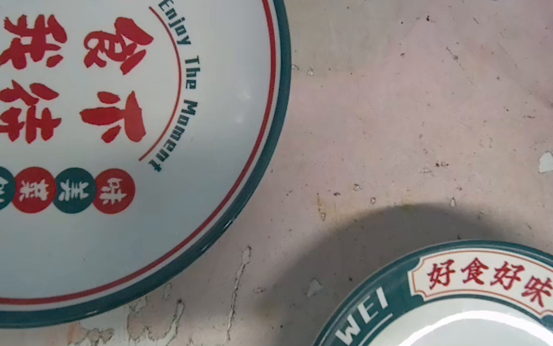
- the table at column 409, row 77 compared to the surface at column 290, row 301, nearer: the surface at column 290, row 301
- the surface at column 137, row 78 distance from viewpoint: 18 centimetres
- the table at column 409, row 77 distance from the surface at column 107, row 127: 16 centimetres
